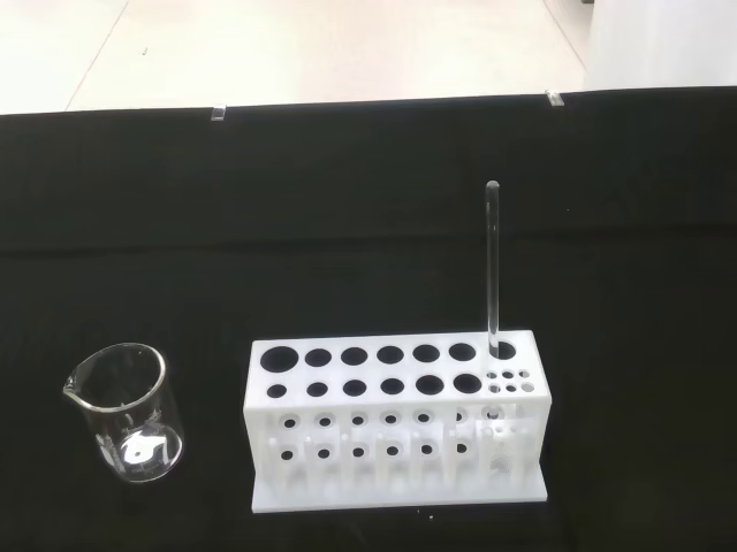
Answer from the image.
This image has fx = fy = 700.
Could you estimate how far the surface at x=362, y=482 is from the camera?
22.0 in
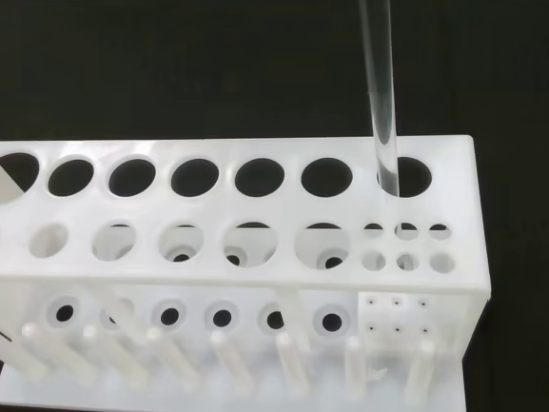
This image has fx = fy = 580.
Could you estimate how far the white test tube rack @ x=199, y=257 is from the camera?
8.9 in
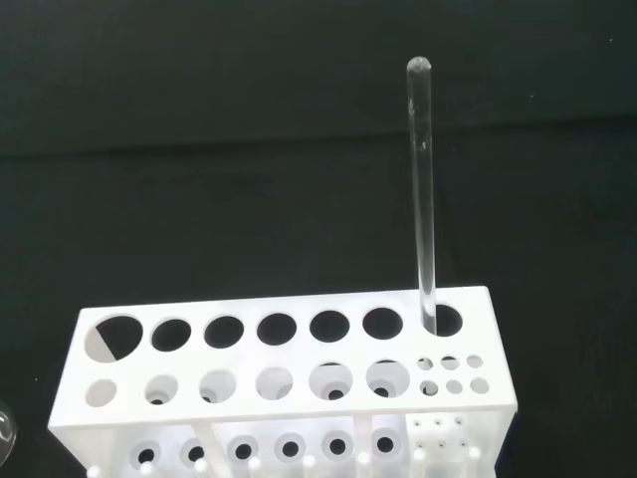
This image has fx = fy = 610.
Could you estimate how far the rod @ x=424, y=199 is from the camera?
9.9 in
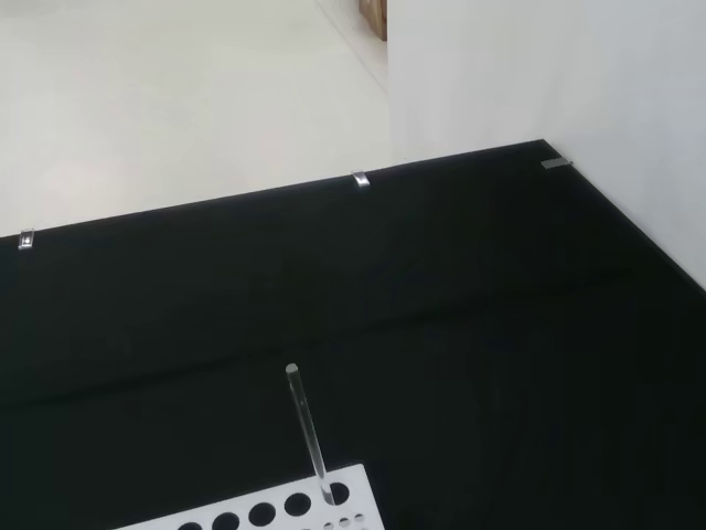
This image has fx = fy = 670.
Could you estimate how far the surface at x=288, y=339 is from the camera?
30.9 in
